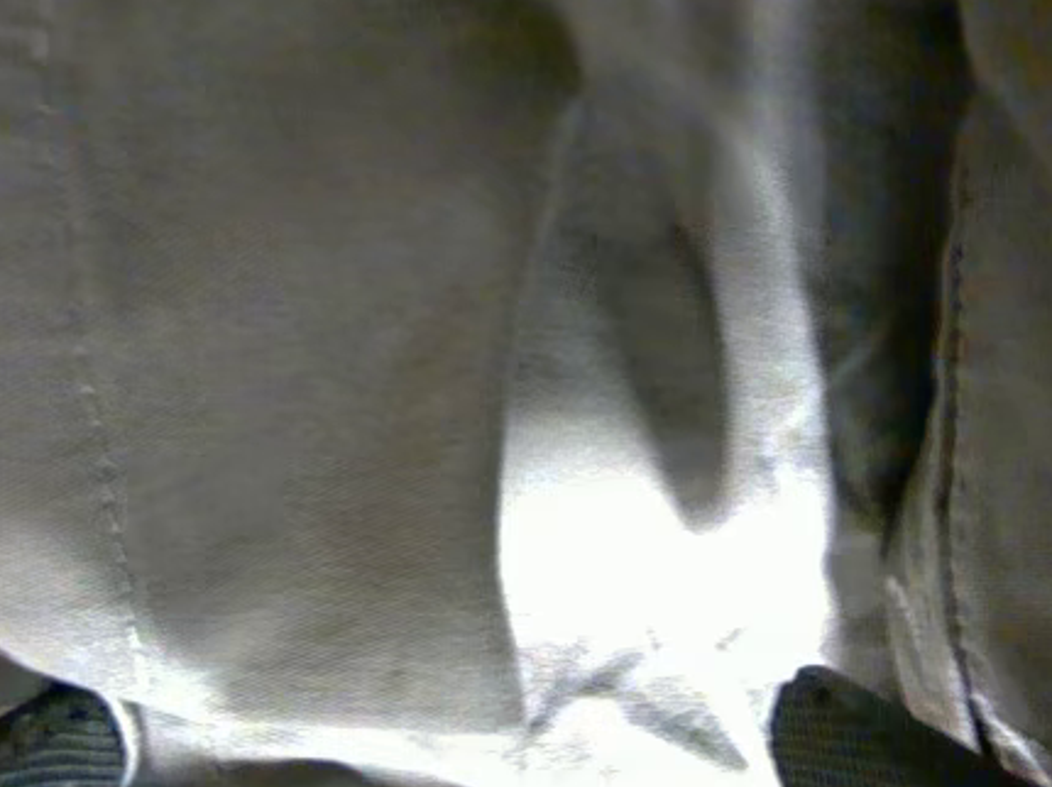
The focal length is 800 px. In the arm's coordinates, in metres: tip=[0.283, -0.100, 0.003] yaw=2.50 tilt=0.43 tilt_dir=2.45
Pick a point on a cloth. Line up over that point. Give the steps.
Cloth: at (351, 316)
Going straight down, the gripper lands at: (399, 644)
Offset right in the image ≈ -0.002 m
Offset up in the image ≈ 0.042 m
Image right, in the arm's axes = (cos(yaw), sin(yaw)) = (cos(2.50), sin(2.50)) = (-0.801, 0.598)
Image up, in the arm's axes = (-sin(yaw), cos(yaw)) = (-0.598, -0.801)
Move = offset right × image right + offset up × image up = -0.002 × (-0.801, 0.598) + 0.042 × (-0.598, -0.801) = (-0.024, -0.035) m
Goal = tip + move = (0.283, -0.100) + (-0.024, -0.035) = (0.259, -0.135) m
Length of the move = √((-0.024)² + (-0.035)²) = 0.042 m
Lined up already (within 0.02 m)? 0.042 ≥ 0.02, so no
